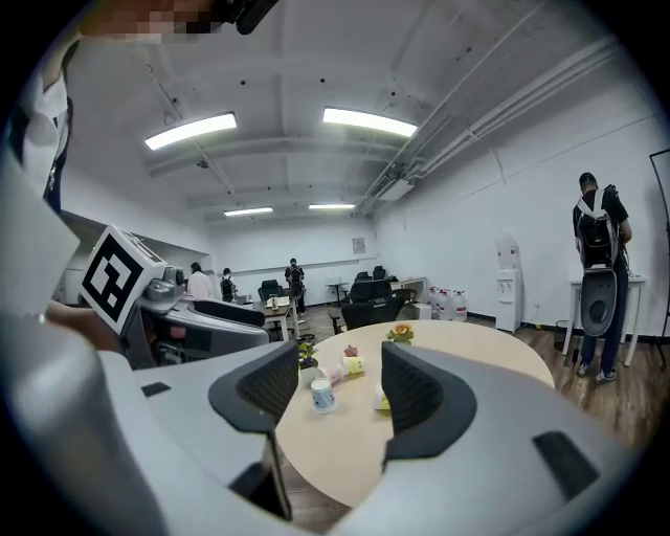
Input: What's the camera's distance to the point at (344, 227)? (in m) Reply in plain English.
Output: The camera sees the point at (344, 227) at a depth of 5.41 m.
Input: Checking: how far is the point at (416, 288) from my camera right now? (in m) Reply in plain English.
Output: The point at (416, 288) is at a depth of 3.47 m.
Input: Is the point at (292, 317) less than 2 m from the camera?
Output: no
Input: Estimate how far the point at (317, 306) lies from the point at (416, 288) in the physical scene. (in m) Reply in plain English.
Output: Measured in 3D, the distance from the point at (416, 288) to the point at (317, 306) is 3.06 m.
